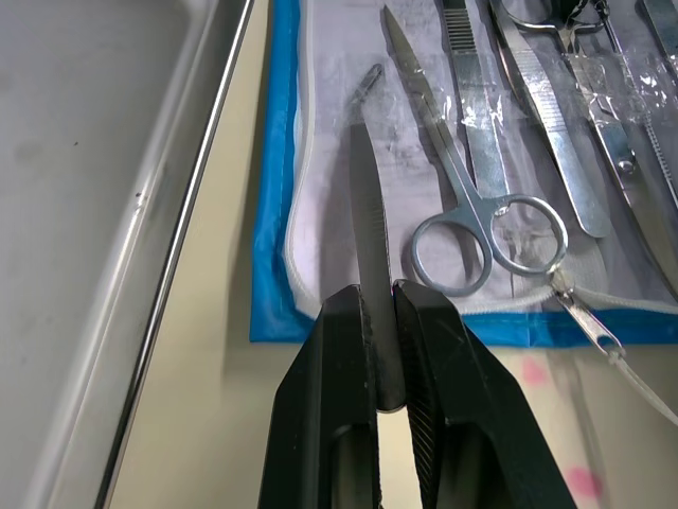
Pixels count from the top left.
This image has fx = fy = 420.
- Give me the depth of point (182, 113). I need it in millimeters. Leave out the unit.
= 164
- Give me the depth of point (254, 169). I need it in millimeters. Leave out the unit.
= 153
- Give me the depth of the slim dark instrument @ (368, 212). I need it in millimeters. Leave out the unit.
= 120
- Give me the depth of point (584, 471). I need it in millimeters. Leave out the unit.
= 121
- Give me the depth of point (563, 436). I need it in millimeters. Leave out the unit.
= 125
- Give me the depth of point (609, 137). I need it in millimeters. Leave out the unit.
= 152
